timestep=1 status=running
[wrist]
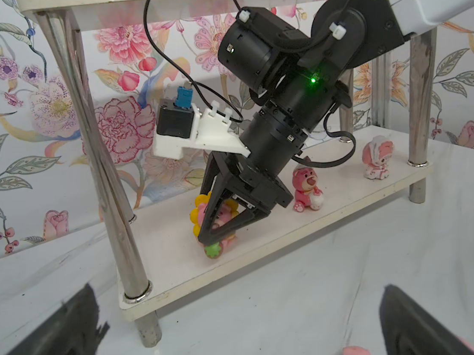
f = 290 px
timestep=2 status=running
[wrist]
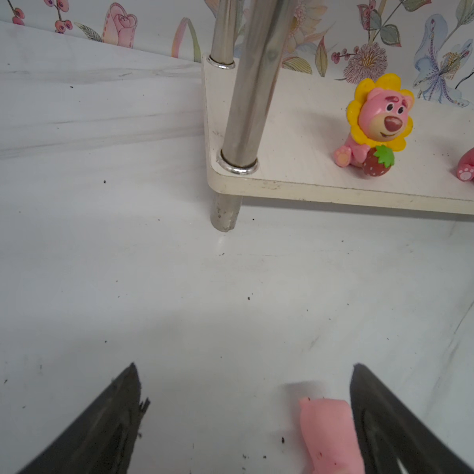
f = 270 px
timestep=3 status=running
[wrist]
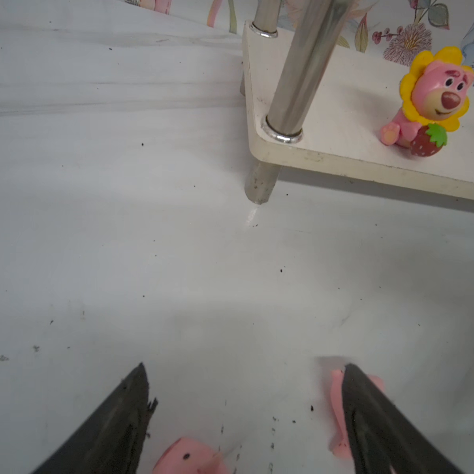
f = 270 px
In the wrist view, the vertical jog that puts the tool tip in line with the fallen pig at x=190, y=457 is 6 centimeters down.
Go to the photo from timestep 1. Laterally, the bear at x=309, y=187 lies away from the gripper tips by 10 centimeters right.
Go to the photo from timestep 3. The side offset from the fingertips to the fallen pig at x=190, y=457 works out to 3 centimeters left.
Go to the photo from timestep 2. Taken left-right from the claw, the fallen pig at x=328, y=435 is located 4 centimeters right.
